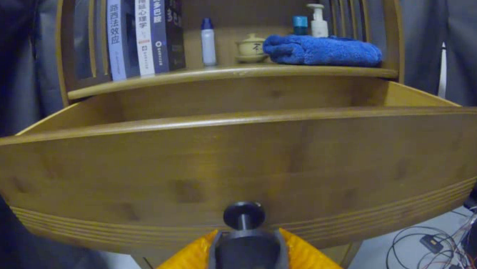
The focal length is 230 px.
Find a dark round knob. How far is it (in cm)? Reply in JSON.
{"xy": [243, 214], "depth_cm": 14.8}
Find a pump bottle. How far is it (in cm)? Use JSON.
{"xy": [318, 21], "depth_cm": 50.9}
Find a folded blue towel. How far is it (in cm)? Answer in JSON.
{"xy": [323, 51], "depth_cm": 32.4}
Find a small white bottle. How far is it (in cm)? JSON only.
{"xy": [209, 43], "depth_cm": 50.1}
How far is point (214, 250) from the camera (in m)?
0.116
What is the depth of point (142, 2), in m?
0.382
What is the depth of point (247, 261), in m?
0.118
